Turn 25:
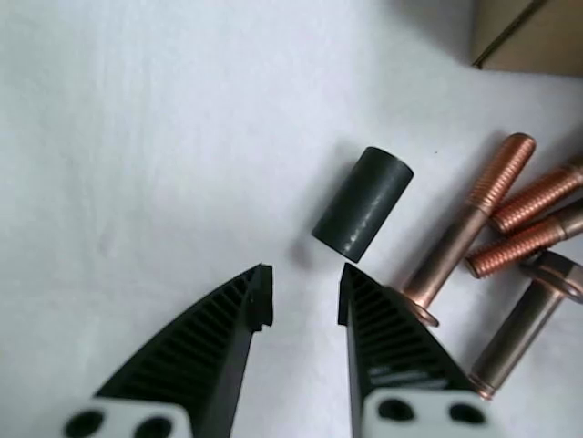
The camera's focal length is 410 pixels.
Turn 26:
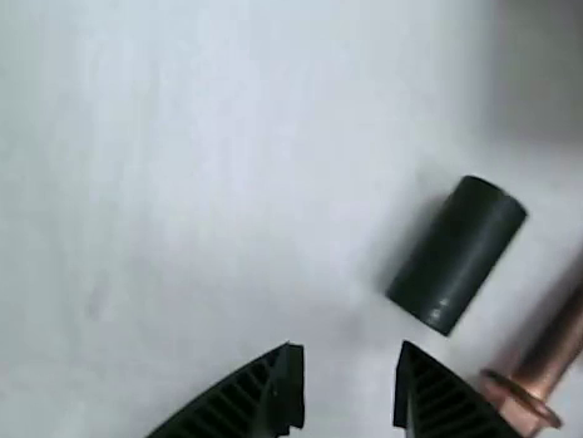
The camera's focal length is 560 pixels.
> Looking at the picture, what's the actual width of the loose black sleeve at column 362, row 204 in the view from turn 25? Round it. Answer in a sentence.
Measured across, the loose black sleeve at column 362, row 204 in the view from turn 25 comes to 0.02 m.
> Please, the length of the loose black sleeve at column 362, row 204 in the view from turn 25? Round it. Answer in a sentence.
Judging from the image, the loose black sleeve at column 362, row 204 in the view from turn 25 is about 0.04 m long.
